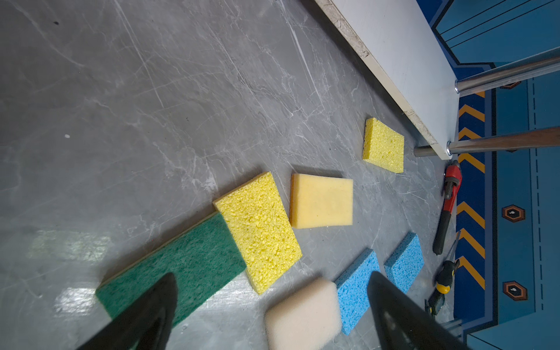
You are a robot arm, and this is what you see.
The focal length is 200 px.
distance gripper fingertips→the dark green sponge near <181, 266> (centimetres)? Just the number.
13.3

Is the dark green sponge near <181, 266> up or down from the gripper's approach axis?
down

